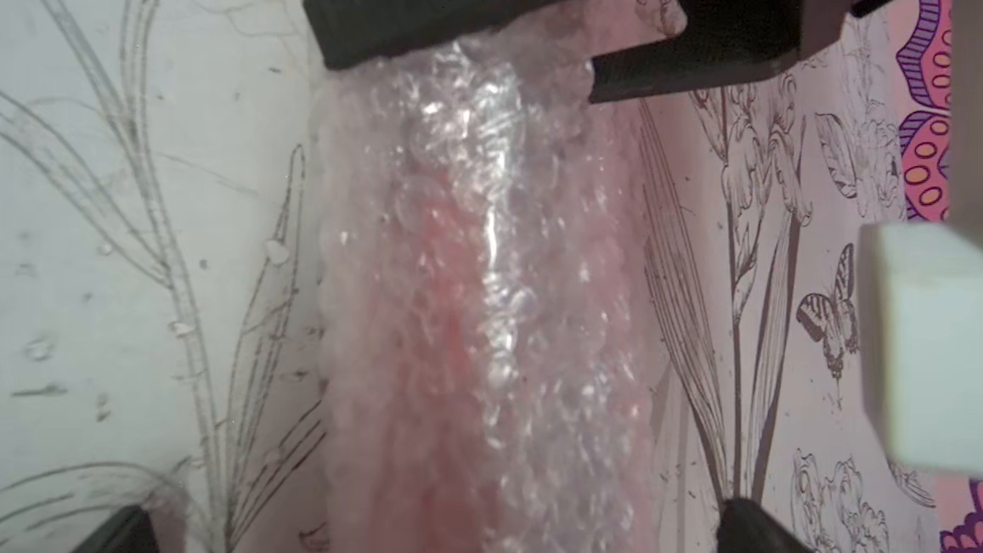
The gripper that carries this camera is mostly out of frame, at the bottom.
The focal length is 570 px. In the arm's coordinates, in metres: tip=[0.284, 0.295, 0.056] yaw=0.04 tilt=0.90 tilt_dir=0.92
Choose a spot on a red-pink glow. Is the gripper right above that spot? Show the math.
Red-pink glow: pixel (428, 417)
Where the gripper would land: (427, 533)
Gap right in the picture ≈ 0.001 m
Gap up in the picture ≈ 0.018 m
Picture right, in the arm's axes = (cos(yaw), sin(yaw)) = (cos(0.04), sin(0.04)) = (0.999, 0.040)
Picture up, in the arm's axes = (-sin(yaw), cos(yaw)) = (-0.040, 0.999)
Move = gap right × picture right + gap up × picture up = 0.001 × (0.999, 0.040) + 0.018 × (-0.040, 0.999) = (0.000, 0.018) m
New position = tip + move = (0.284, 0.295) + (0.000, 0.018) = (0.284, 0.313) m
Distance to move = √(0.000² + 0.018²) = 0.018 m
Lined up (within 0.02 m)? 0.018 < 0.02, so yes
